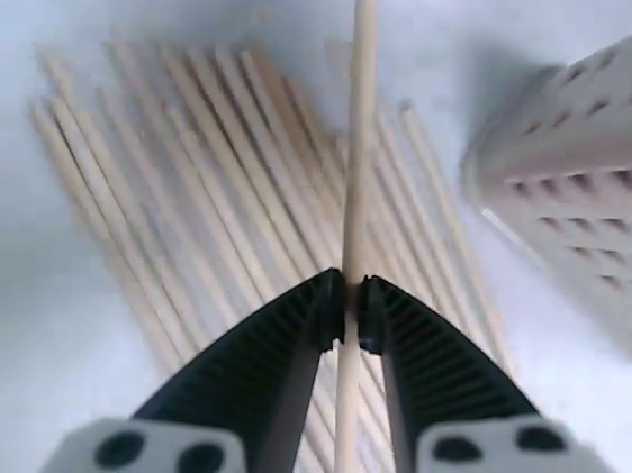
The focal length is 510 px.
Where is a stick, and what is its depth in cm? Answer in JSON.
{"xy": [451, 214], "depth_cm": 19.1}
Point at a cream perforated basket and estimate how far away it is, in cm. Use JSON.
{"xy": [603, 153], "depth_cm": 12.3}
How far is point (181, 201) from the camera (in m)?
0.166
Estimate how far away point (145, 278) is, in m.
0.165
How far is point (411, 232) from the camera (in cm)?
18.7
